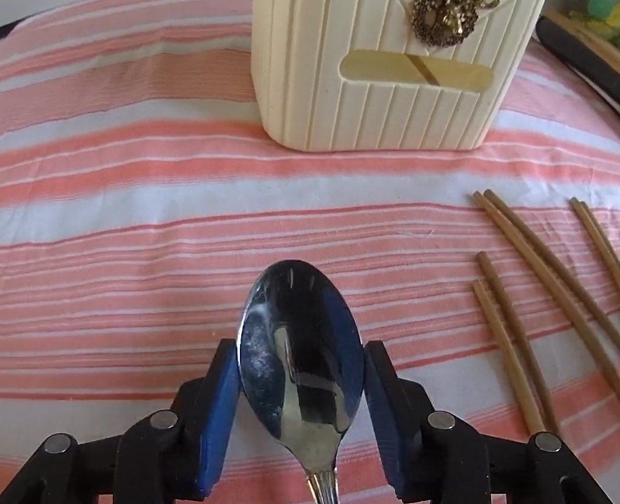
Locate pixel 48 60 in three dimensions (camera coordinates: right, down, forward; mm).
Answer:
(-262, -196, 263)

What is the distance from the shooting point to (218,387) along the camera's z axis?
86mm

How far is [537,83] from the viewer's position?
0.340m

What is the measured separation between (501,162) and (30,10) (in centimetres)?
67.2

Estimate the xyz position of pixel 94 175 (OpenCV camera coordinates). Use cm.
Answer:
(-12.0, -4.3, 17.7)

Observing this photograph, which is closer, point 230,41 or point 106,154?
point 106,154

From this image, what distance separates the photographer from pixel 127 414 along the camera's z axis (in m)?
0.114

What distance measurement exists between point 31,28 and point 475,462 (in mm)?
624

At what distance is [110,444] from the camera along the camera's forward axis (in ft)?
0.221

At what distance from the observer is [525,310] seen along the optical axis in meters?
0.161

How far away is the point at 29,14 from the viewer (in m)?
0.360

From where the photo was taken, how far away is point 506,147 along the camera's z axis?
0.794 ft

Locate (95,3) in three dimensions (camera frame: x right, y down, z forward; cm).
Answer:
(-30.6, -36.2, 37.3)

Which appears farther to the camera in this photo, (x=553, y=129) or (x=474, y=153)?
(x=553, y=129)

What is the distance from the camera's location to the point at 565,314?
16.3 cm

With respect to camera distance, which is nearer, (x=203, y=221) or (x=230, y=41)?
(x=203, y=221)

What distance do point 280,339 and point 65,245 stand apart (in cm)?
12.3

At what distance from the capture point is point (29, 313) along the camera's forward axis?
12.8 centimetres

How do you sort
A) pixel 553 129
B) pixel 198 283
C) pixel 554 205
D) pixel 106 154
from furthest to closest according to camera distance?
1. pixel 553 129
2. pixel 554 205
3. pixel 106 154
4. pixel 198 283

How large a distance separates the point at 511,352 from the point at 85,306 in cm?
18.8

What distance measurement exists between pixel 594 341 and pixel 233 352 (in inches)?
7.29

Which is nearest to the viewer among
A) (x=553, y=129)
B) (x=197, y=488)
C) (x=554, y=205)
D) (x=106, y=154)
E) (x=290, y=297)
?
(x=197, y=488)

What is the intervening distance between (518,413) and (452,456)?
0.096 m
